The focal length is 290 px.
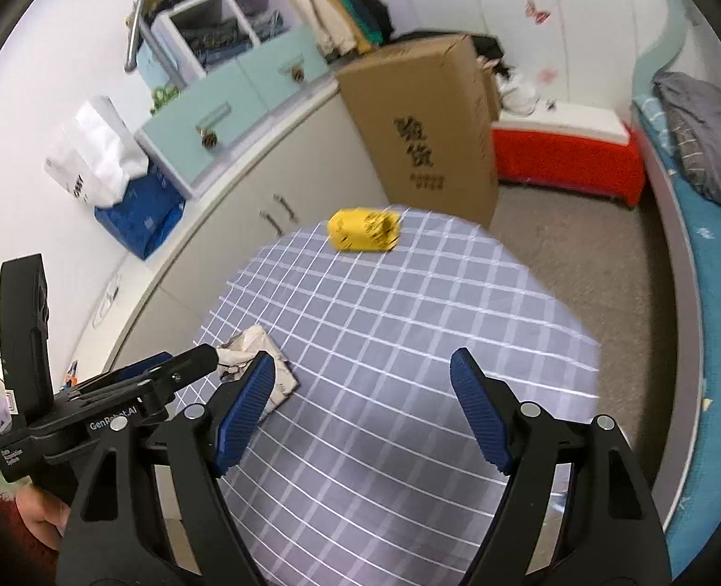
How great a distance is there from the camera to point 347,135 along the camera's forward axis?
38.28 inches

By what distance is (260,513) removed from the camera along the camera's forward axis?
254mm

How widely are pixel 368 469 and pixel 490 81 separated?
4.429 ft

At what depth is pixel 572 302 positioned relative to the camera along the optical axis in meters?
0.87

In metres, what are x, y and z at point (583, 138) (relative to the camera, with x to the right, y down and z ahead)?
(0.949, -0.639, 0.804)

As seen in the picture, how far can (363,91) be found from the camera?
31.80 inches

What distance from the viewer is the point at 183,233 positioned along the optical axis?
2.011 ft

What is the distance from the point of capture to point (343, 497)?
241 mm

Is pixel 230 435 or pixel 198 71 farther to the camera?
pixel 198 71

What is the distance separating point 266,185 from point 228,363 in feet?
1.91

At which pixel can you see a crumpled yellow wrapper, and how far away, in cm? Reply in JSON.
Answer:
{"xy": [365, 229], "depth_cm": 37.7}

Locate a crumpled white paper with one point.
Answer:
(254, 351)

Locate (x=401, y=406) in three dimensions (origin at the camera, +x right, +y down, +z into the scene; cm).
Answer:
(4.2, 11.7, 27.8)

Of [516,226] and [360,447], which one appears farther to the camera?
[516,226]

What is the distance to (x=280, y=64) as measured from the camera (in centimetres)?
72.5

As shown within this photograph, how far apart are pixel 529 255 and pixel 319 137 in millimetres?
947

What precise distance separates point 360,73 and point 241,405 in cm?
100.1

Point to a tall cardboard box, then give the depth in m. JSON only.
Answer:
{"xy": [430, 131], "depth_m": 0.854}

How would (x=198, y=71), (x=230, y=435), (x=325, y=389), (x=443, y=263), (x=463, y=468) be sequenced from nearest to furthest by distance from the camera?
(x=230, y=435)
(x=463, y=468)
(x=325, y=389)
(x=443, y=263)
(x=198, y=71)

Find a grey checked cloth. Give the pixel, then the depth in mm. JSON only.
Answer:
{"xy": [407, 345], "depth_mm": 313}

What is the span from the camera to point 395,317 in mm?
338
